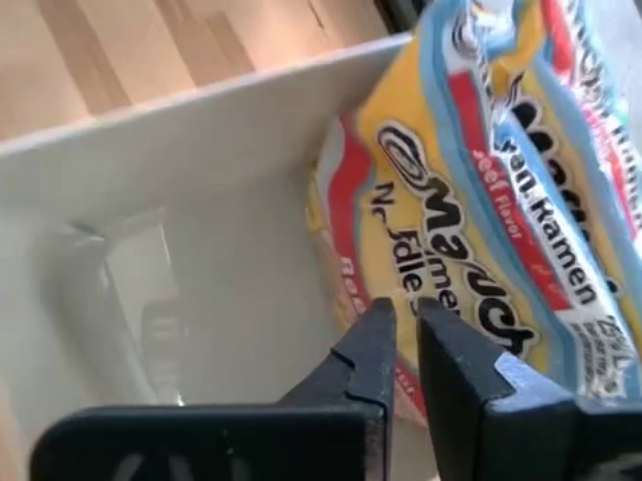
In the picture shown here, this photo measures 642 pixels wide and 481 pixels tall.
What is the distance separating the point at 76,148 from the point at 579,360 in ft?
0.478

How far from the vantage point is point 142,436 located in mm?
37

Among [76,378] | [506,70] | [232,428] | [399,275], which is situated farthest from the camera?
[76,378]

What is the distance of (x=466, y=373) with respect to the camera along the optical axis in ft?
0.215

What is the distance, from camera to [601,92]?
10.1 centimetres

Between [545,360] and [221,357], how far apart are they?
13.1 cm

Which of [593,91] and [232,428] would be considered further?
[593,91]

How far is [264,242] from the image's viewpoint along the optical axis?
0.644 feet

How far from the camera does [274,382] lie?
19.1cm

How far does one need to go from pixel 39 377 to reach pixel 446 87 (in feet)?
0.605

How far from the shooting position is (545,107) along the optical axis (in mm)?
97

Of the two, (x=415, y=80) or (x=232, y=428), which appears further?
(x=415, y=80)

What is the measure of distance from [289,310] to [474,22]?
0.453ft

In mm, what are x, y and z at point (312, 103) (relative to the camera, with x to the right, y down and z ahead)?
(-3, -46, 147)

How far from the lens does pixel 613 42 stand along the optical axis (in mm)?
1237

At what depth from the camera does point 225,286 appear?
0.192m

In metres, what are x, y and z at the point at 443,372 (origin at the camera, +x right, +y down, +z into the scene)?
(0.022, 0.024, 0.077)

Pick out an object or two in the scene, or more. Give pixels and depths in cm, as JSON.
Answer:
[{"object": "packet", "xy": [520, 267], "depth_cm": 10.3}]
